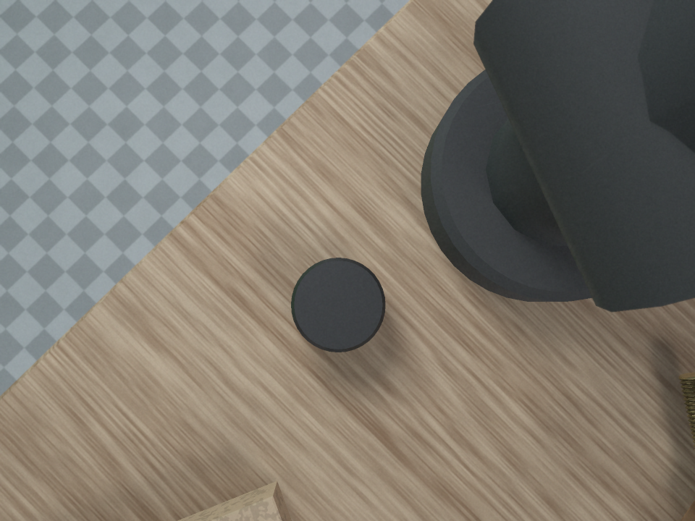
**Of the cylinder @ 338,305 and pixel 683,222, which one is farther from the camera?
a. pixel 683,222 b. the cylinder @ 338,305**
b

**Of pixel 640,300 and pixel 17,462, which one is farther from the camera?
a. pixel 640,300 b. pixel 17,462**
b

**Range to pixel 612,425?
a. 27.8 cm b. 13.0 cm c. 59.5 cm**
a

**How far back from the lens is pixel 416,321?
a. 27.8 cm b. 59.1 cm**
a

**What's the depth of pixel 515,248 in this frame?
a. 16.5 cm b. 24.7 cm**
b

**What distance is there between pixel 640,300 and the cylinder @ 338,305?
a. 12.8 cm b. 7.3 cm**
a

